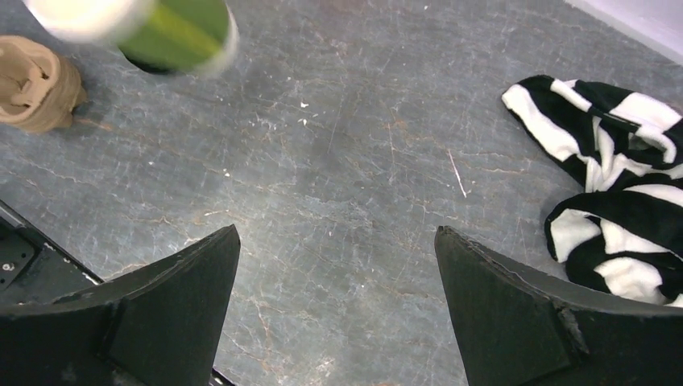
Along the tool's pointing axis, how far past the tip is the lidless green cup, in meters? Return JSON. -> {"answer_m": 0.136}
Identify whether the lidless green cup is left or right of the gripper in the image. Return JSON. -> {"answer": "left"}
